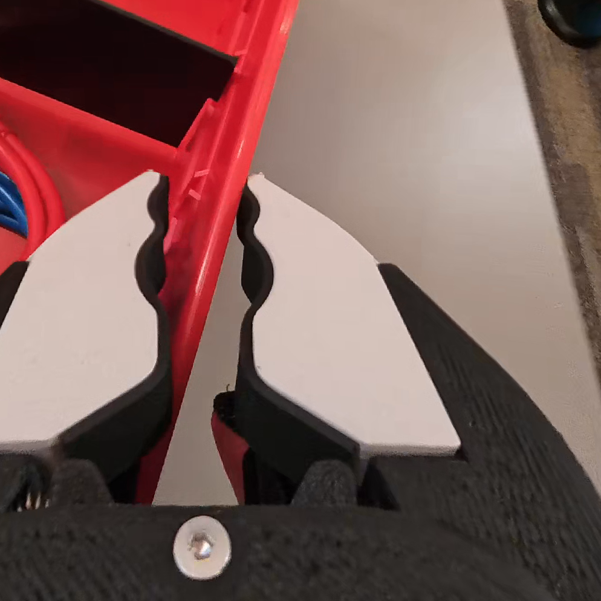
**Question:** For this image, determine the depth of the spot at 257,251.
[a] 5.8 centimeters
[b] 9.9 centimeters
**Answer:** b

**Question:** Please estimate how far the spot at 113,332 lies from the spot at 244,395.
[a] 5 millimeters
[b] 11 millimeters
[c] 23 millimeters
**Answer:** c

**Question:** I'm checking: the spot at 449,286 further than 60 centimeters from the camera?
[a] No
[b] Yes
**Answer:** a

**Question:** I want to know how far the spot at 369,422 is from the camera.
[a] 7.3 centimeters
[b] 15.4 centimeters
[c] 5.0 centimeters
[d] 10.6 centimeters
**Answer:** a

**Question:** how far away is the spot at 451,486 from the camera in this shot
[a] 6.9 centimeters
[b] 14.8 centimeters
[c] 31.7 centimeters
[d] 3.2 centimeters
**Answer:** a

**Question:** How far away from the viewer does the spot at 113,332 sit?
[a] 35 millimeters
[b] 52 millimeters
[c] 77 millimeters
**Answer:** c

